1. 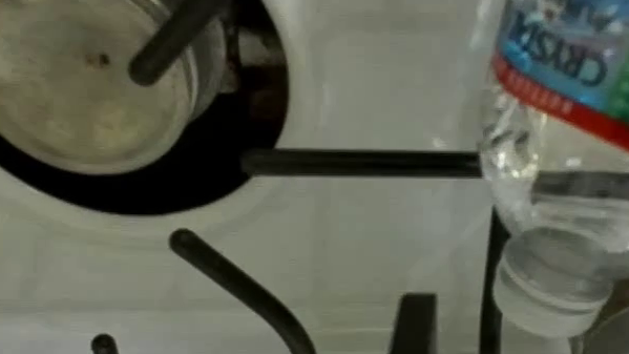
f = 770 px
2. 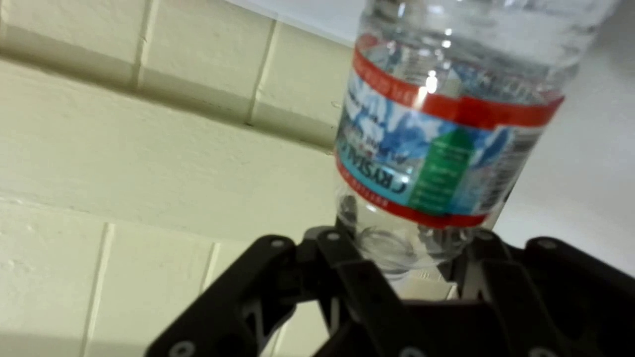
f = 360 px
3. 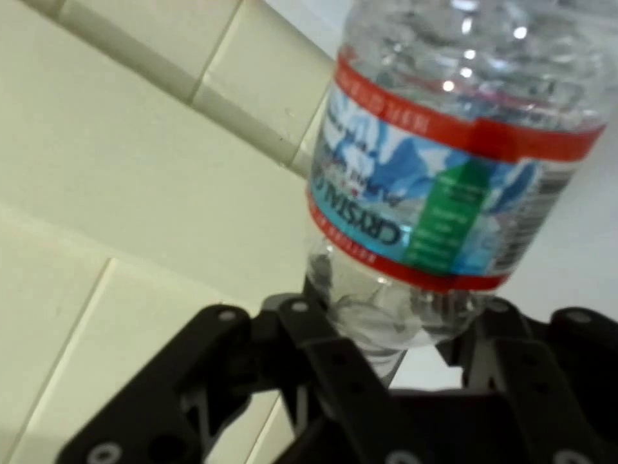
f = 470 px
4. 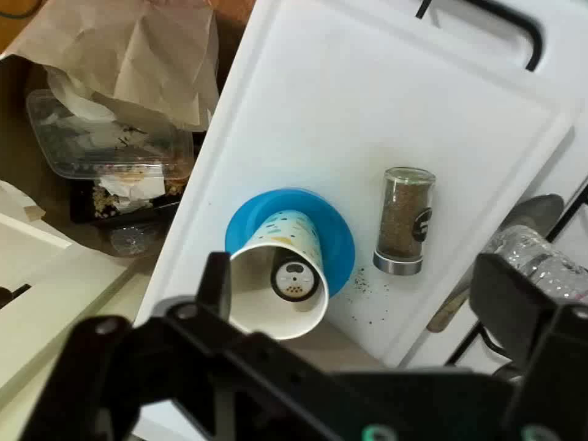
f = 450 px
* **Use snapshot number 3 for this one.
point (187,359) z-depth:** 10 centimetres
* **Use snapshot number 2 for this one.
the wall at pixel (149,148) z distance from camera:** 26 centimetres
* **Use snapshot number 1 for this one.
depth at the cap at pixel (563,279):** 17 centimetres
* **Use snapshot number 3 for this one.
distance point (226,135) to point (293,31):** 9 centimetres
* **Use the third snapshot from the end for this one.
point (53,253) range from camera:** 29 centimetres
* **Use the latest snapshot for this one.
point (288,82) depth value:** 40 centimetres
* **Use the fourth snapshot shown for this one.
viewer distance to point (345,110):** 41 centimetres
